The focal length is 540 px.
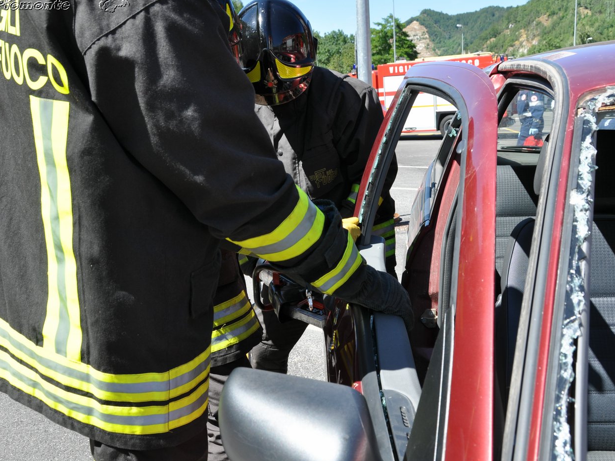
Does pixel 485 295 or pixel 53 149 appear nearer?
pixel 485 295

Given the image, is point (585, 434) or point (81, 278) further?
point (81, 278)

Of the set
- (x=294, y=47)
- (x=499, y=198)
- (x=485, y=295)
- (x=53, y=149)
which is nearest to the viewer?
(x=485, y=295)

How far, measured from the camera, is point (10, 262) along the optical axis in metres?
1.31

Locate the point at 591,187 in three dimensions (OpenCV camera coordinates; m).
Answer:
(0.48, -0.07, 0.90)

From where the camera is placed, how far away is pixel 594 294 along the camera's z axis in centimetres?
153

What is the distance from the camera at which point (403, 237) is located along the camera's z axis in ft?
19.0

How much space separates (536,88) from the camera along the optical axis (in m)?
1.36

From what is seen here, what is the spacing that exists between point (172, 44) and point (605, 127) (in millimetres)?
982

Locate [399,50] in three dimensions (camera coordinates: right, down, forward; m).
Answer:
(7.53, -14.78, 43.92)

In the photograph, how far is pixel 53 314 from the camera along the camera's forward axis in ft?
4.08

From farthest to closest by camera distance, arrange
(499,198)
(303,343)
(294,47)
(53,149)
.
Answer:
(303,343) > (294,47) > (499,198) > (53,149)

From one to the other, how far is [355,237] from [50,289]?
1111 millimetres

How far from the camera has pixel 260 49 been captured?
7.87 ft

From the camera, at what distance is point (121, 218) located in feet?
3.78

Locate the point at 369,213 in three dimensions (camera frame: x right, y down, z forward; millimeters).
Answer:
(234, -63, 2023)

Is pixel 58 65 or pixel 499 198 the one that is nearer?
pixel 58 65

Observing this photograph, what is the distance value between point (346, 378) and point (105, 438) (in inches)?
24.9

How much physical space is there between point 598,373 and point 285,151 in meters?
1.63

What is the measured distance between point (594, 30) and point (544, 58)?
0.30m

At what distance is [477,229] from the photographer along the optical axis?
1.03 metres

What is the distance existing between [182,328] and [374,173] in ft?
3.37

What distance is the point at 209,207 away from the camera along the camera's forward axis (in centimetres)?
116
